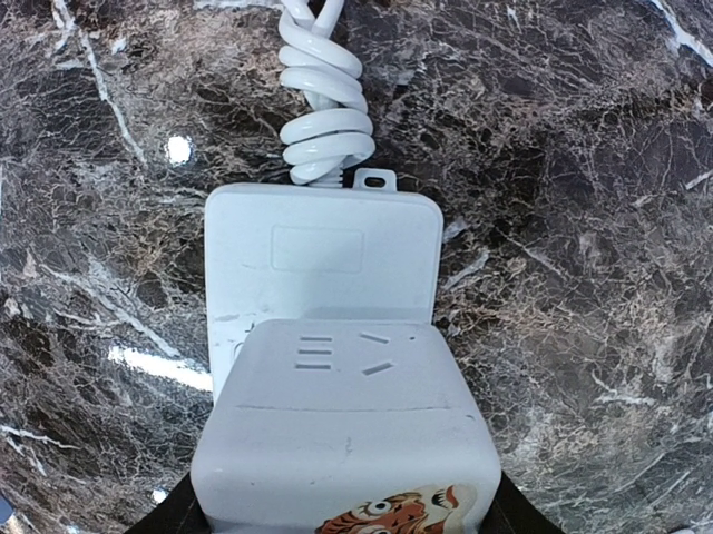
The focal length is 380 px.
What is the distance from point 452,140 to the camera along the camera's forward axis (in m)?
0.139

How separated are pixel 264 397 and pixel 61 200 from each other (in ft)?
0.517

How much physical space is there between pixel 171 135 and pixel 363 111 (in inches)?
3.24

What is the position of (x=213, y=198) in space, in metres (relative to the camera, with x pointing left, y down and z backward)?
(0.043, -0.023, -0.118)

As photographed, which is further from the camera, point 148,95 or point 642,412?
point 642,412

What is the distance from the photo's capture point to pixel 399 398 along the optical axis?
0.076m

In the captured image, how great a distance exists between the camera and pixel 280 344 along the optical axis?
9.6 centimetres

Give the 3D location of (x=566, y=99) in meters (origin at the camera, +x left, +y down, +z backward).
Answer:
(-0.092, -0.071, -0.131)

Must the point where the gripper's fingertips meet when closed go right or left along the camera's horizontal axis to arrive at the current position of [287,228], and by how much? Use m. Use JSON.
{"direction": "left", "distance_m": 0.019}

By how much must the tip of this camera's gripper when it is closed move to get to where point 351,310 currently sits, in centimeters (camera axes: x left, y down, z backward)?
(-0.1, -3.8, -3.1)

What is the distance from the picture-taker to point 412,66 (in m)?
0.133

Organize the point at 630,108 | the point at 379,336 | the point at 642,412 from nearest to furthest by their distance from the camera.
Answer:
the point at 379,336 < the point at 630,108 < the point at 642,412

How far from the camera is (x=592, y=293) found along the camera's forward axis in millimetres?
149

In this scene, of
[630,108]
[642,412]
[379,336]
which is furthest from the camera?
[642,412]

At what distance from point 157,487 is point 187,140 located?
199 mm

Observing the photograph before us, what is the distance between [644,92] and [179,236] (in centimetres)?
22.1

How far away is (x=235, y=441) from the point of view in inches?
2.40

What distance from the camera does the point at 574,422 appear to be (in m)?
0.164

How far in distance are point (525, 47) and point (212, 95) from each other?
13.0 centimetres

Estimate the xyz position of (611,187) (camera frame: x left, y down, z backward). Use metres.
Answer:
(-0.117, -0.035, -0.138)

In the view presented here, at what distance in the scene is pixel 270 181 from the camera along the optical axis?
0.145 m

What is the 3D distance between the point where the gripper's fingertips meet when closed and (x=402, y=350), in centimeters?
3.4

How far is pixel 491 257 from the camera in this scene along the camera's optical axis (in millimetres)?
148

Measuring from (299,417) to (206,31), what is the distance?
151 millimetres

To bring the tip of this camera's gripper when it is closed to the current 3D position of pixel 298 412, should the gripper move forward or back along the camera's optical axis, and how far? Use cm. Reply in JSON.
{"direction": "back", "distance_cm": 2.3}

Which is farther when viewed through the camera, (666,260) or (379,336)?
(666,260)

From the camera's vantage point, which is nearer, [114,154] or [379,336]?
[379,336]
